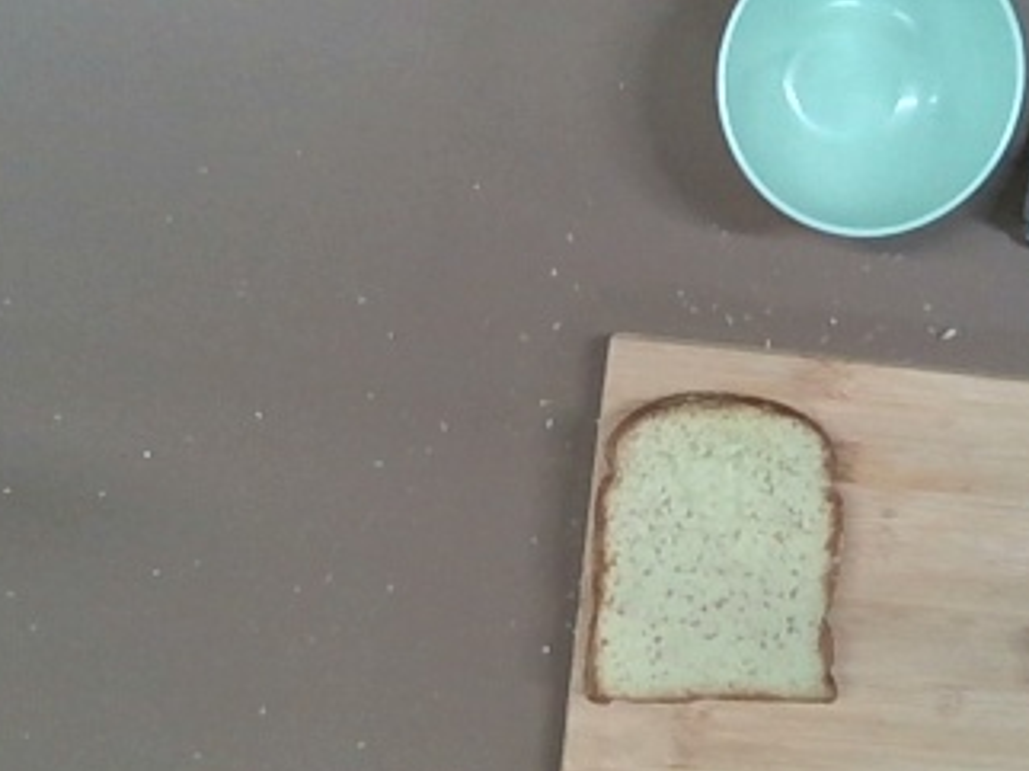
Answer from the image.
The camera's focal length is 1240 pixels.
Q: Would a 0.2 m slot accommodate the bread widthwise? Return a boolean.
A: true
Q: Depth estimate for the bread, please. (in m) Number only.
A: 0.546
